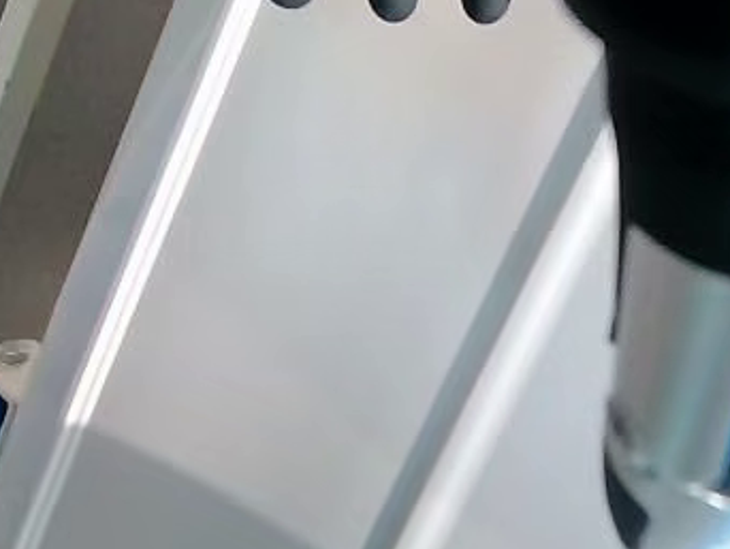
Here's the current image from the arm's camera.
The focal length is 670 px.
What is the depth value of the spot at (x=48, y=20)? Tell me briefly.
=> 0.461 m from the camera.
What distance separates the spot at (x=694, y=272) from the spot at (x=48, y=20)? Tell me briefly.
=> Close to 0.493 m.
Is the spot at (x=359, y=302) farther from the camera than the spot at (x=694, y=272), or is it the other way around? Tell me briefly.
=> The spot at (x=359, y=302).
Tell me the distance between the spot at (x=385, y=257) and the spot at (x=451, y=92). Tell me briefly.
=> Estimated: 0.050 m.
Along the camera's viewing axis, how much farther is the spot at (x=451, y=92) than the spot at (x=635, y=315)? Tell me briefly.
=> 0.109 m, approximately.
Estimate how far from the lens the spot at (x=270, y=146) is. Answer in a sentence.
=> I'd estimate 0.210 m.
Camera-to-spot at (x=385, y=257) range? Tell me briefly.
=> Around 0.190 m.
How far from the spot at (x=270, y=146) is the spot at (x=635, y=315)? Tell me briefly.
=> Approximately 0.157 m.
